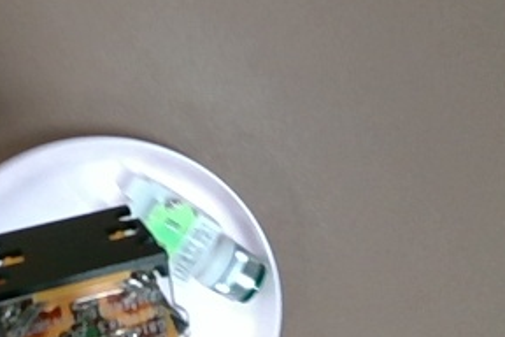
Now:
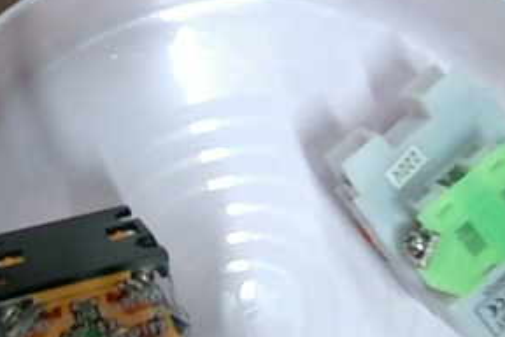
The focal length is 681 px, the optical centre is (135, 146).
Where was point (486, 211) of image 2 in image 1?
[162, 233]
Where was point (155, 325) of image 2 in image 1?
moved
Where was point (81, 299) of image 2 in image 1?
moved
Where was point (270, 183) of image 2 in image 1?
hidden
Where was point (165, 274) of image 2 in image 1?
moved
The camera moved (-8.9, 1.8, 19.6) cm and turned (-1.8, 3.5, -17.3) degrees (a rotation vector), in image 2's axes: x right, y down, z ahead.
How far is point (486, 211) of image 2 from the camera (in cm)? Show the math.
Same point in image 1: (162, 233)
Lens distortion: small
Without the rotation = (162, 233) rotated by (1.8, -3.5, 17.3) degrees = (97, 210)
Parallax in x = 97 - 486 = -389 px
Pixels from centre = 97 - 135 = -38 px
Depth = (focal length × move right - pixels from centre × move ahead) / parallax = (681 × (-8.9) - (-38) × 19.6) / (-389) = (-6060.9 - (-744.8)) / (-389) = -5316.1 / (-389) = 13.7 cm
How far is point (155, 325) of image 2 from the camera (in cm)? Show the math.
Same point in image 1: it moved, so can't triangulate
Estimated depth ≈ 12.3 cm
